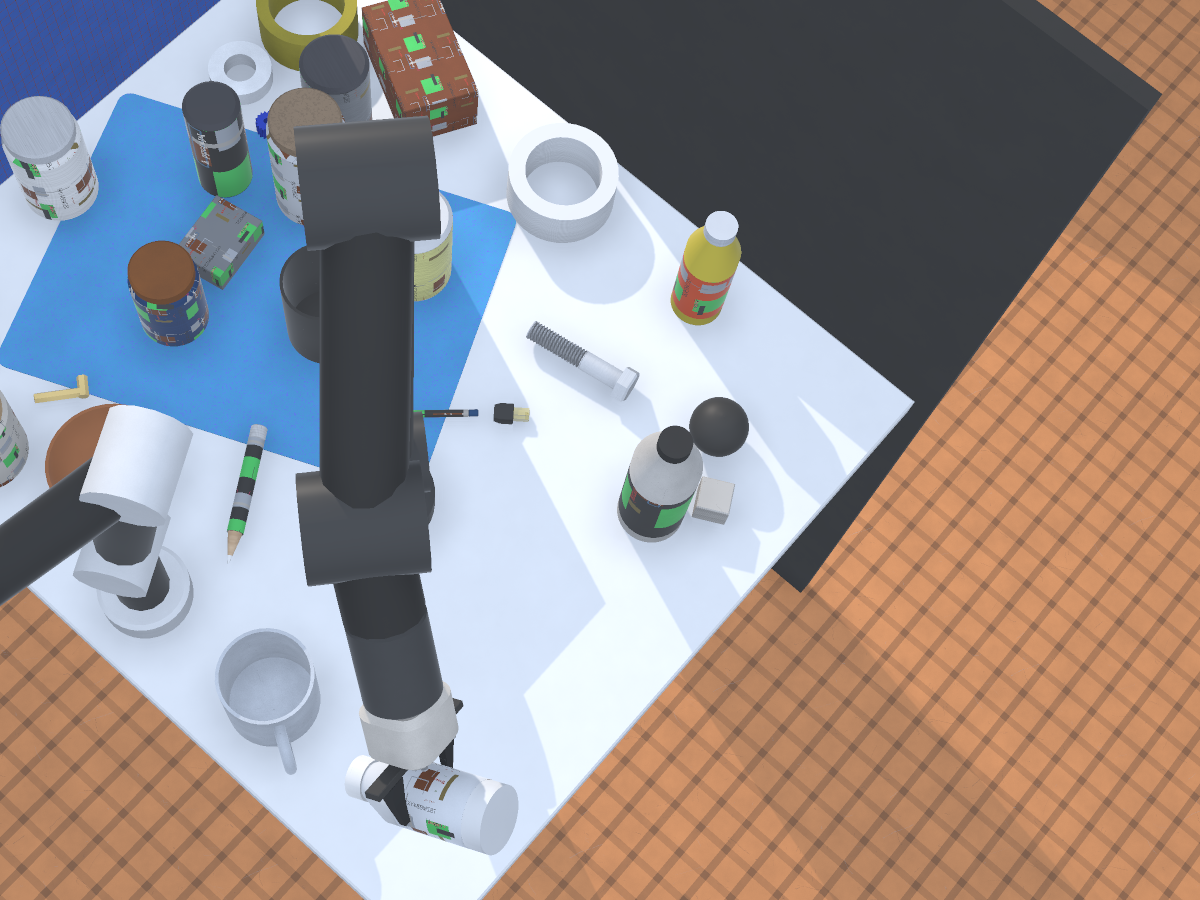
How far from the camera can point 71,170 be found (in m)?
1.636

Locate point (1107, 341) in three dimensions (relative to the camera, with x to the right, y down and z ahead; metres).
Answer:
(0.818, -0.175, 2.836)

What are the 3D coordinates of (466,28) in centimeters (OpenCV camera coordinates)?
(-15.6, -49.2, 205.6)

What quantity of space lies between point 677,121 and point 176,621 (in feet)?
2.461

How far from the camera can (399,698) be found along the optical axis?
1.129 m

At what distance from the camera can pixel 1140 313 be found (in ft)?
9.382

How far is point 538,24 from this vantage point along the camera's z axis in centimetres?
193.2

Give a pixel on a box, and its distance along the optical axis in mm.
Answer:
(222, 240), 1686 mm

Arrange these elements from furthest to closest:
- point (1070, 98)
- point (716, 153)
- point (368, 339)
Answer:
point (716, 153) > point (1070, 98) > point (368, 339)

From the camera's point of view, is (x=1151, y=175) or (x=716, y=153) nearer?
(x=716, y=153)

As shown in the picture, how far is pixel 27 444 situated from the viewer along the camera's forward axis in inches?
63.59

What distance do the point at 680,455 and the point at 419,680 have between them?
0.428 meters

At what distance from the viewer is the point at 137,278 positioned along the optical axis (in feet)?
5.184

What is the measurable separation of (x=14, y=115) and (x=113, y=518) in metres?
0.543

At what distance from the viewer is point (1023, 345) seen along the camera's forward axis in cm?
281.9

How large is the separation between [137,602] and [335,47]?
21.78 inches

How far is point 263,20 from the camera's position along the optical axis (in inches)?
69.09

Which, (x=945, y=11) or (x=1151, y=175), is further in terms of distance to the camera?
(x=1151, y=175)

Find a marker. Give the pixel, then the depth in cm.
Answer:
(245, 487), 161.5 cm
